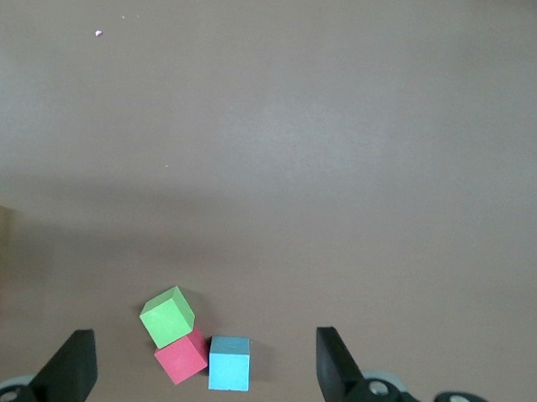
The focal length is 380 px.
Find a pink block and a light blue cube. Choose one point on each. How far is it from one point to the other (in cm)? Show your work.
Pink block: pixel (183, 358), depth ≈ 56.8 cm
Light blue cube: pixel (228, 361), depth ≈ 57.2 cm
Gap across the image ≈ 6.8 cm
Depth gap = 57.2 - 56.8 = 0.4 cm
Straight-line distance = sqrt(gap across the image^2 + depth gap^2) = sqrt(6.8^2 + 0.4^2) = 6.8 cm
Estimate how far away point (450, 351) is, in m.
0.62
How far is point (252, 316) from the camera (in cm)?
62.0
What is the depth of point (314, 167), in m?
0.60
